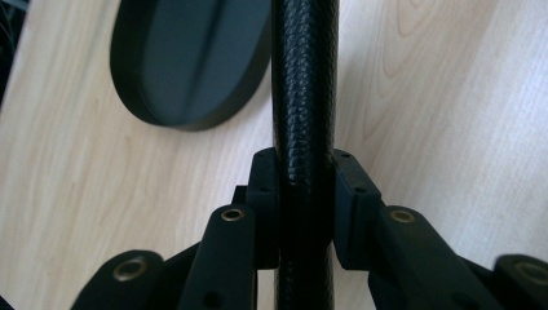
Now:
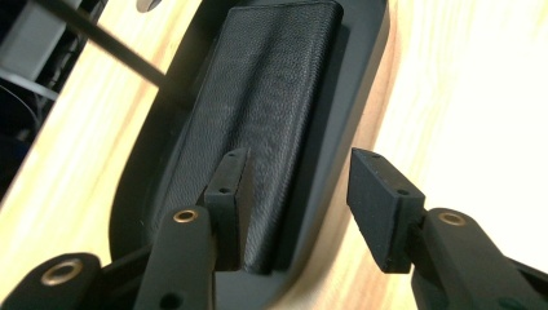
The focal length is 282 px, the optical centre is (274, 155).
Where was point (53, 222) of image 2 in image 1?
[60, 87]
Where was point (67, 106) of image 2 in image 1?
out of view
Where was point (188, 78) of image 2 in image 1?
out of view
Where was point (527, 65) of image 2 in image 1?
out of view
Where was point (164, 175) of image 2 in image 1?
[149, 32]
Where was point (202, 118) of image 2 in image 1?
out of view
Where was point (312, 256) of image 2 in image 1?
[265, 75]
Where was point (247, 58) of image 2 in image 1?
out of view
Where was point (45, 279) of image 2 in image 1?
on the gripper
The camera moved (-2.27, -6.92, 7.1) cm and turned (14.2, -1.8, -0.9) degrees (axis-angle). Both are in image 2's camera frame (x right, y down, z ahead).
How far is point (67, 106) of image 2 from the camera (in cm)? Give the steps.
Same point in image 1: out of view, so can't triangulate
Estimated depth ≈ 33.7 cm
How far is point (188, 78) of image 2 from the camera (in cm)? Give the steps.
Same point in image 1: out of view, so can't triangulate
Estimated depth ≈ 24.3 cm
